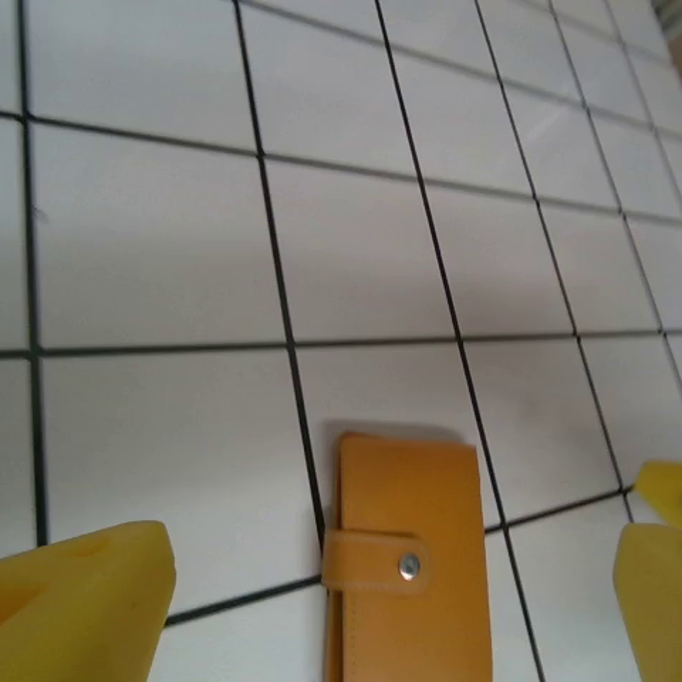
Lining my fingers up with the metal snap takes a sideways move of 0.7 centimetres right.
